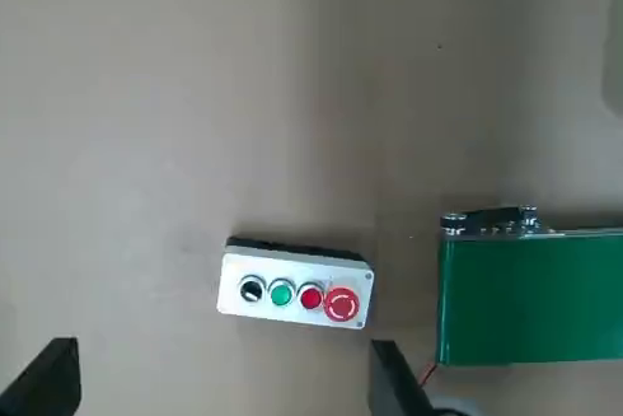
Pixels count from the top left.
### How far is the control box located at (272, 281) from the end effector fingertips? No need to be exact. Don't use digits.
forty centimetres

